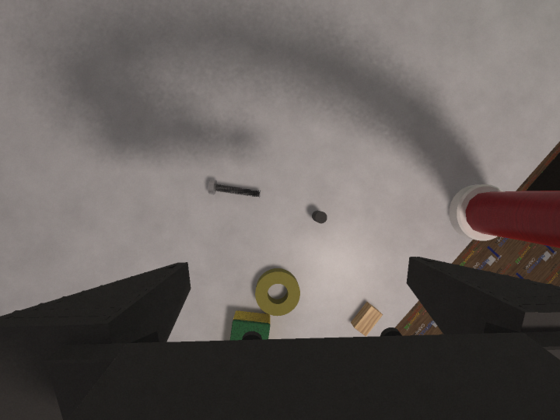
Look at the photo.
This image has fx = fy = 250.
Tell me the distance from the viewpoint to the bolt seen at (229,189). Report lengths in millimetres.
373 mm
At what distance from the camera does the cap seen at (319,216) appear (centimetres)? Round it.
37 cm
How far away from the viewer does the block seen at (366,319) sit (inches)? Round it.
15 in
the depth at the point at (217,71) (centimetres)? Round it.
38 cm
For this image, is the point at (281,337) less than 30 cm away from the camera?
no
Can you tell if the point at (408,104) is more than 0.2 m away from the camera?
yes
